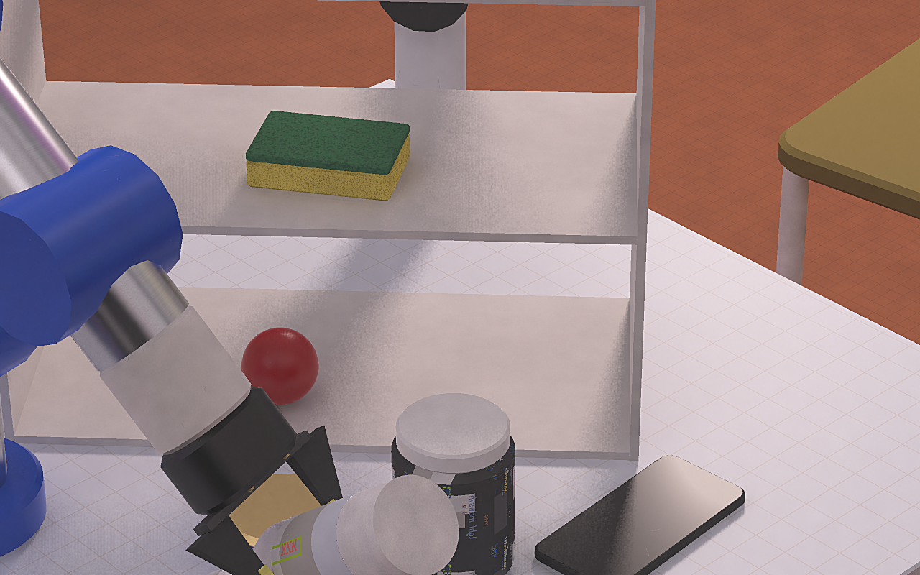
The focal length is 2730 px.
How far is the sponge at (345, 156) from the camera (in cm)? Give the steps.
Actual size ≈ 11.1 cm
Endpoints: (248, 147), (406, 163)
Size in pixels = √((406 − 248)² + (163 − 147)²) = 159 px
Depth = focal length × actual size / size in pixels = 2730 × 11.1 / 159 = 190.6 cm
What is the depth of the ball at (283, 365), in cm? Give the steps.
Actual size ≈ 5.6 cm
Endpoints: (250, 340), (312, 387)
Size in pixels = √((312 − 250)² + (387 − 340)²) = 78 px
Depth = focal length × actual size / size in pixels = 2730 × 5.6 / 78 = 196.0 cm
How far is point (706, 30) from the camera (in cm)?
406.0
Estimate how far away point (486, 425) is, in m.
1.797
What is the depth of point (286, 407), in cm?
200.8
